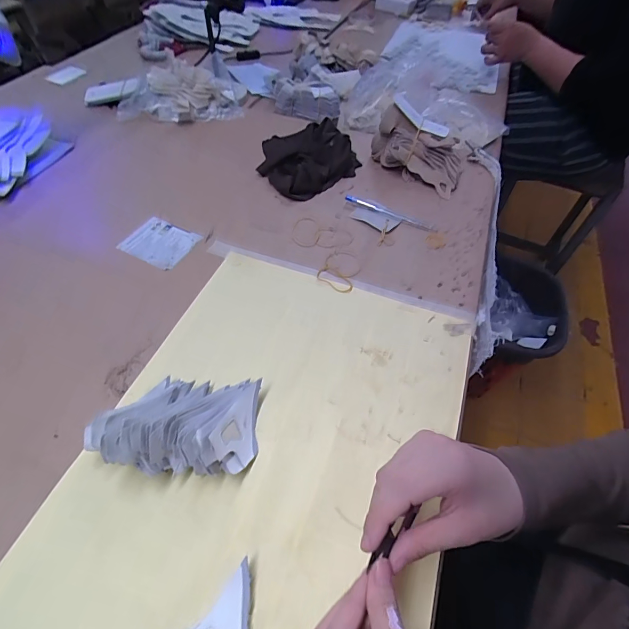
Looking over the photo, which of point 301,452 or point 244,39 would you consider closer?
point 301,452

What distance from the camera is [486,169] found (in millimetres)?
621

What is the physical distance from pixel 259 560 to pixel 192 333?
0.716ft

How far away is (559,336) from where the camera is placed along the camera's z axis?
897 mm

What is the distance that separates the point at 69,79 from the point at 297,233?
0.69 meters

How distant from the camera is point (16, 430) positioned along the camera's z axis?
346mm

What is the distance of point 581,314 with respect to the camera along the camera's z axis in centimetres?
137.8

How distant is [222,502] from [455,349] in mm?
279

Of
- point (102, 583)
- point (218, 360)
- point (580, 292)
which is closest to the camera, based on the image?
point (102, 583)

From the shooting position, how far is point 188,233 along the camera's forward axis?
509mm

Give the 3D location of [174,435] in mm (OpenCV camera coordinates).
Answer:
(-114, 99, 306)

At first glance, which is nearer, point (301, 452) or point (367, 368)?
point (301, 452)

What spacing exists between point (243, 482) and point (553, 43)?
45.89 inches

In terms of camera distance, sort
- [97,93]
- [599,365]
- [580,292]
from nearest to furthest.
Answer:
[97,93], [599,365], [580,292]

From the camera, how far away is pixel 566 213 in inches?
53.54

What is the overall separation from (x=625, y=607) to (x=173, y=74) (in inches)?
38.61

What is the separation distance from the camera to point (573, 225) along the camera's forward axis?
4.589 ft

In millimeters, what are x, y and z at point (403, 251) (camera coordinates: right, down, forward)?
(118, -84, 498)

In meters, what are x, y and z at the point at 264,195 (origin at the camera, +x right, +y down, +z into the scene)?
(-0.077, -0.182, 0.576)

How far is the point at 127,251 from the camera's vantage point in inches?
19.15

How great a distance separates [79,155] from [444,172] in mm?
578

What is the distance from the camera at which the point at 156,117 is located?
2.315 feet

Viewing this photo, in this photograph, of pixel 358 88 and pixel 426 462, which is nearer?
pixel 426 462
